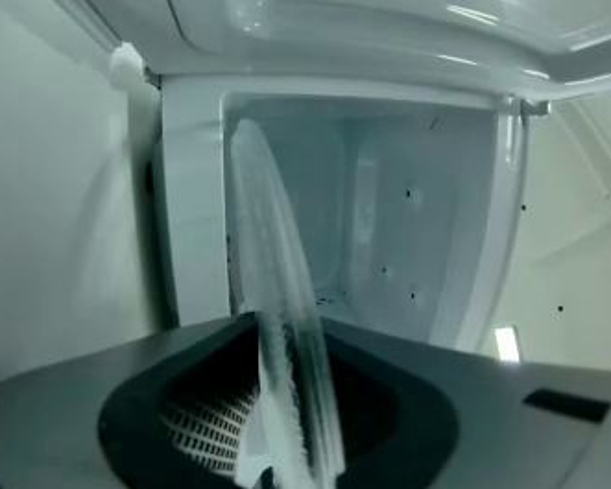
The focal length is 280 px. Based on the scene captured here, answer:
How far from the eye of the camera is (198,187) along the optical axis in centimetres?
12.2

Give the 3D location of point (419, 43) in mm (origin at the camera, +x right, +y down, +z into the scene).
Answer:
(42, -67, 77)

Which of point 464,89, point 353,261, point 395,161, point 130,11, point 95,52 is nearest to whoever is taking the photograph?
point 130,11

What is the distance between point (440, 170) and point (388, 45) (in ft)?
0.540

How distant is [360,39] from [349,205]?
33.8cm

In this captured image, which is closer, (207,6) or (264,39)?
(207,6)

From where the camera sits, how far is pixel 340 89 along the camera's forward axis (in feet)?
0.388

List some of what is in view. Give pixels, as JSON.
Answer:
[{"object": "round clear glass turntable plate", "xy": [274, 275]}]

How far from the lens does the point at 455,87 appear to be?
12.8cm

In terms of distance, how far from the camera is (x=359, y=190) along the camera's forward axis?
38.7 cm

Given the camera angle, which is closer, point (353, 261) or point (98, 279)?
point (98, 279)

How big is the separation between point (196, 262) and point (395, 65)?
0.131 m

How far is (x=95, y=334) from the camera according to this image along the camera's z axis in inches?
3.76

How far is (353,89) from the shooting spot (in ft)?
0.393

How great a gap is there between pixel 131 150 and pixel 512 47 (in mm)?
182

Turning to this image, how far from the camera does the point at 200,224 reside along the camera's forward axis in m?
0.130

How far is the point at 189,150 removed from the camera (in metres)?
0.114

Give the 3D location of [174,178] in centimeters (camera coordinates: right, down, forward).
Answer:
(-6.1, -2.9, 11.7)
